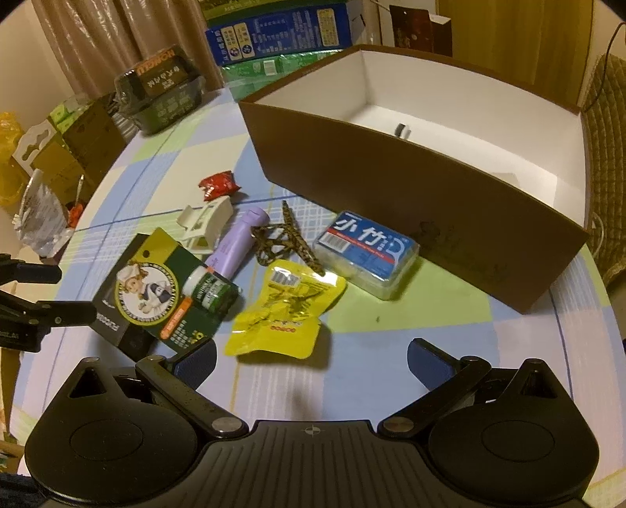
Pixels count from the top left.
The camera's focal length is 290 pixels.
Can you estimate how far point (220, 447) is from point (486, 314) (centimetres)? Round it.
It's about 24 cm.
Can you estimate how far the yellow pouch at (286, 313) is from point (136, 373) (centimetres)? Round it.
It's about 16 cm.
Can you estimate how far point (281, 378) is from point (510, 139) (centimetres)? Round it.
It's about 41 cm.
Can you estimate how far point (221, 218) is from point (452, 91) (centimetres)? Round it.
It's about 36 cm.
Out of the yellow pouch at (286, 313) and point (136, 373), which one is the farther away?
The yellow pouch at (286, 313), by depth.
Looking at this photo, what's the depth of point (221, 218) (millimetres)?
Its depth is about 332 mm.
